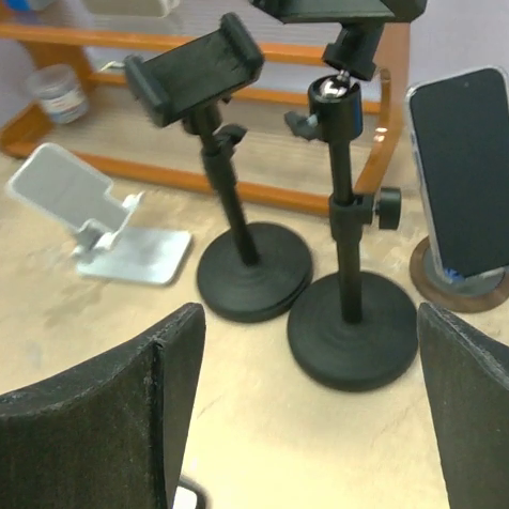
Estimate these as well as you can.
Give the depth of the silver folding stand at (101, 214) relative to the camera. 42.4 centimeters
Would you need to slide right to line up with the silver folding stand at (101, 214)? No
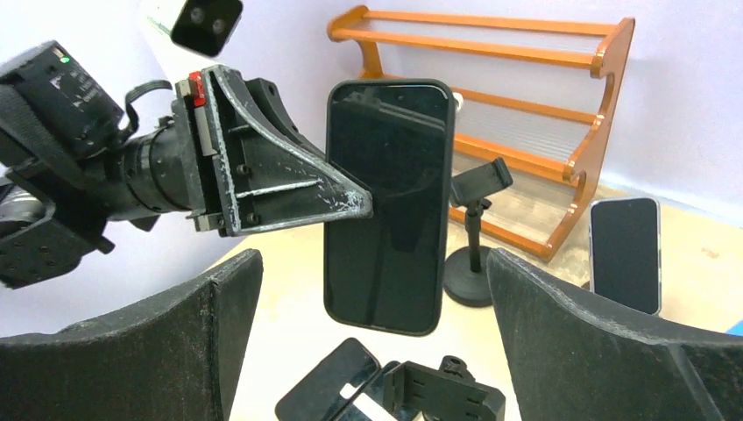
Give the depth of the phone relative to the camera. 22.0 centimeters
